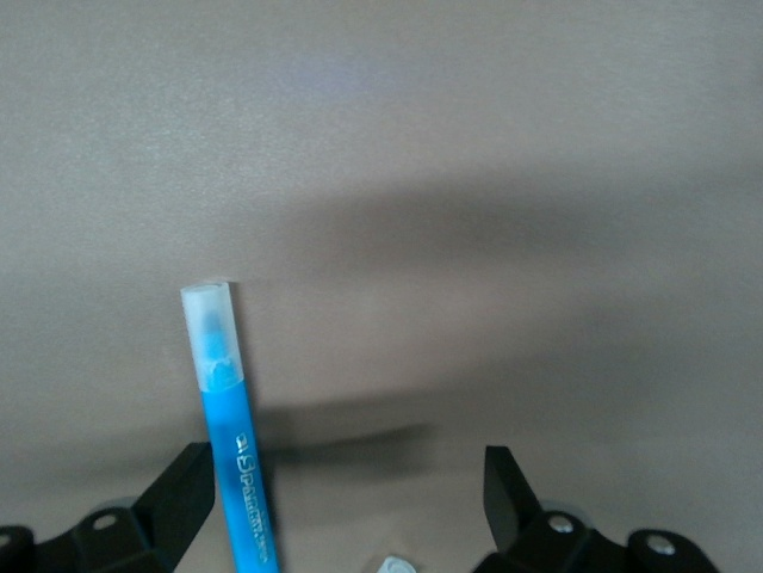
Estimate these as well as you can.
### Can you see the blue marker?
Yes

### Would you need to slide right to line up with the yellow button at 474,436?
Yellow button not visible

